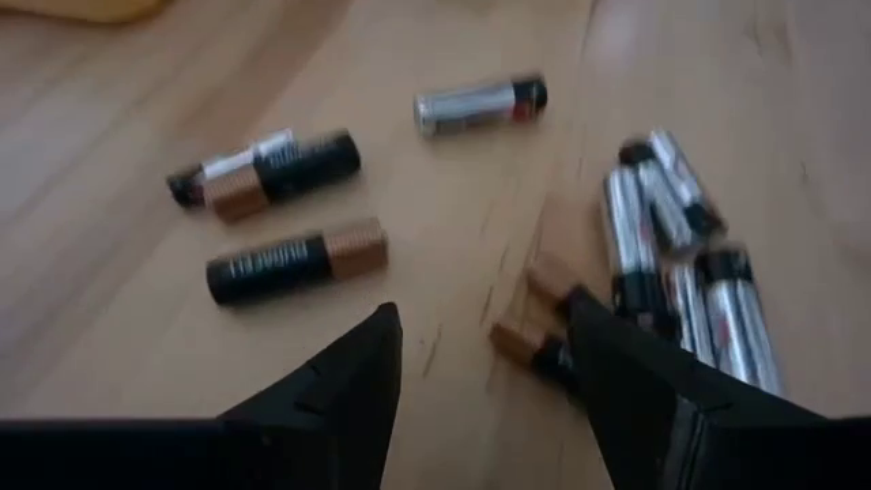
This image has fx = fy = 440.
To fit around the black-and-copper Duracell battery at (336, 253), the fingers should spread 14 millimeters.
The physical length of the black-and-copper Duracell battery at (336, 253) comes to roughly 48 millimeters.
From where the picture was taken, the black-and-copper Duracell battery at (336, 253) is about 121 millimeters away.
